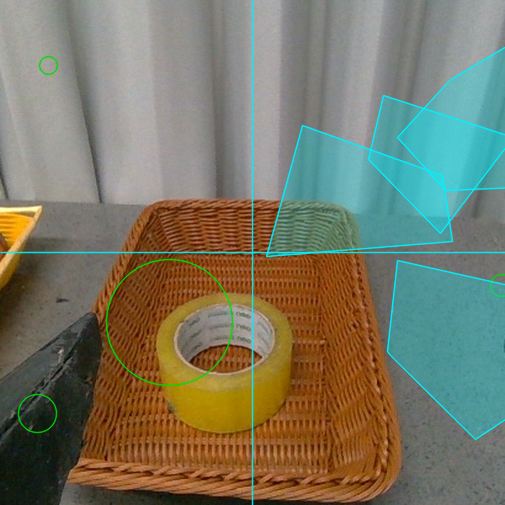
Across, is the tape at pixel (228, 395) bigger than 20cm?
no
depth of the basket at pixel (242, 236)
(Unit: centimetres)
58.9
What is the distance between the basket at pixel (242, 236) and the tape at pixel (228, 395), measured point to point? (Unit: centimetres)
25.5
